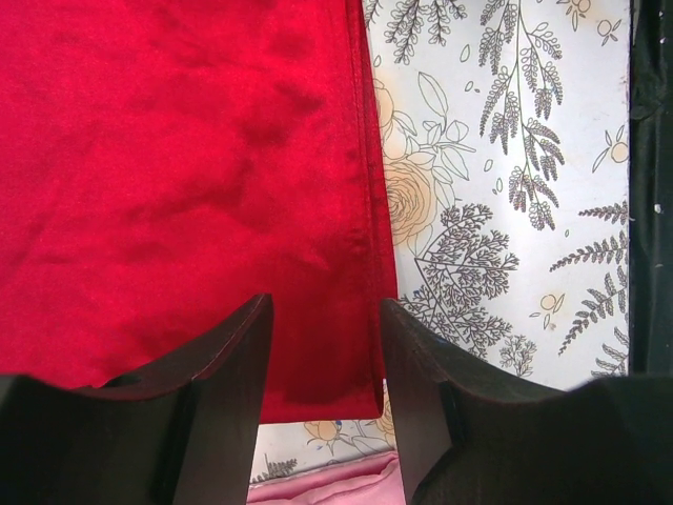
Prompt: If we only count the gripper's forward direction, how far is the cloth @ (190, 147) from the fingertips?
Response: about 7 centimetres

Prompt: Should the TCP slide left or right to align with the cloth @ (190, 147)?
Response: left

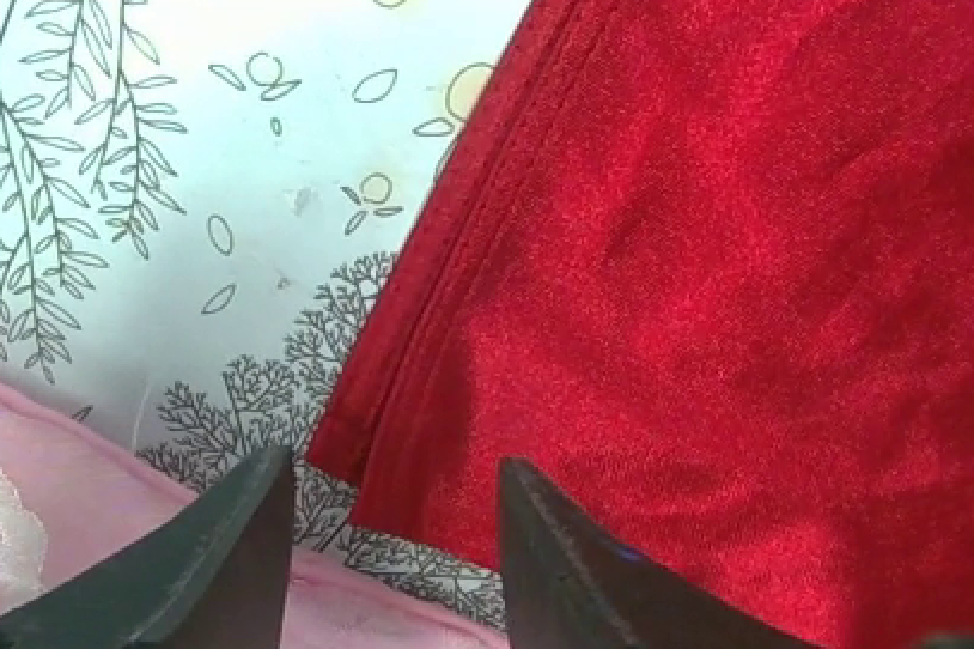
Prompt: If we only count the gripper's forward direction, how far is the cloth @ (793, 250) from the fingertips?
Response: about 5 centimetres

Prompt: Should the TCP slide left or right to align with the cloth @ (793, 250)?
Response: right

